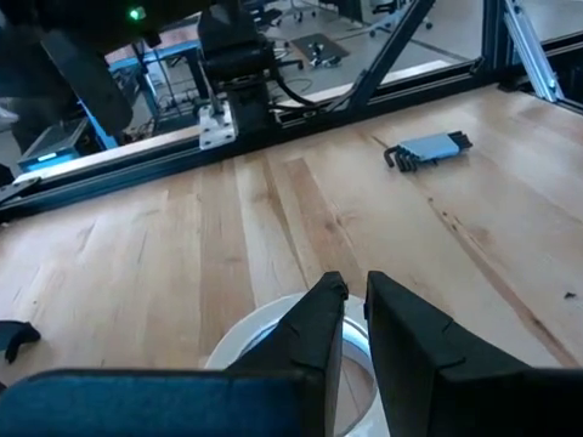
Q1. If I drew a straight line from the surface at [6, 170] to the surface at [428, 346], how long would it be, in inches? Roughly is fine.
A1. Somewhere around 107 in.

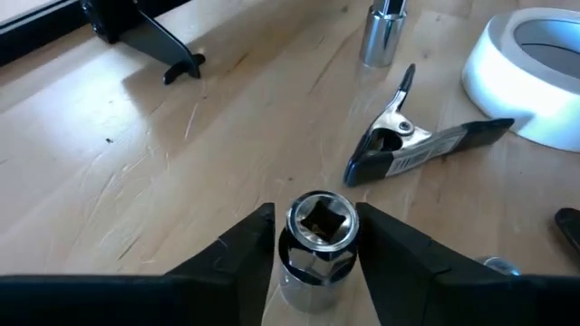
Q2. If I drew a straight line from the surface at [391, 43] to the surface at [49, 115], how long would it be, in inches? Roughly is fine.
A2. Somewhere around 10 in.

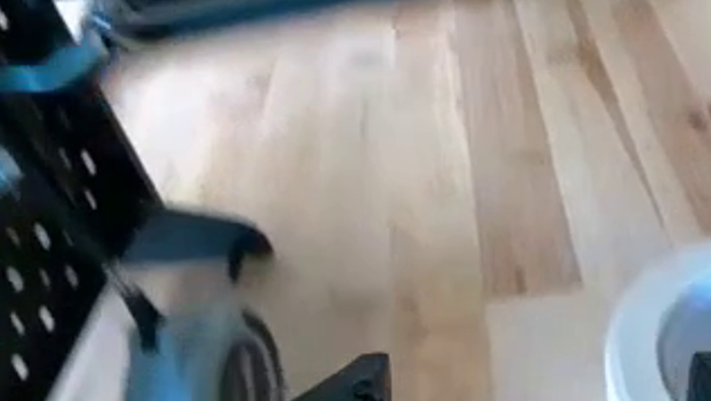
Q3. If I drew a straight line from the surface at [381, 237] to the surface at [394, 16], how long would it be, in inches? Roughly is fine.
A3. Somewhere around 9 in.

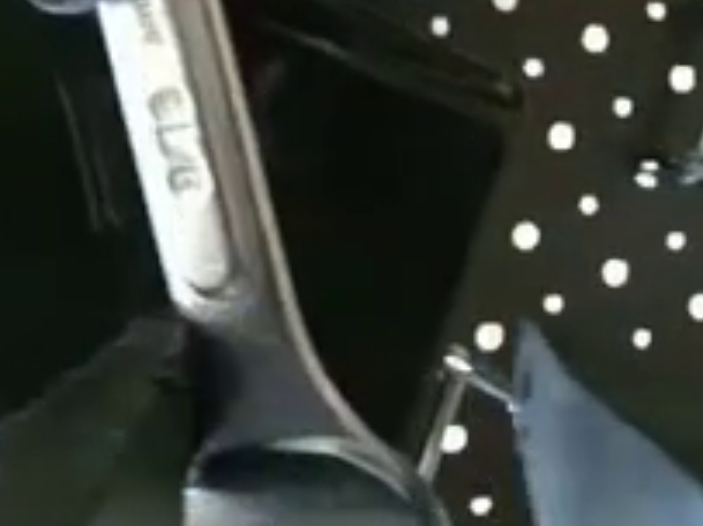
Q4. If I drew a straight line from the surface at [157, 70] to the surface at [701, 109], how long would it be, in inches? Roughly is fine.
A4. Somewhere around 8 in.

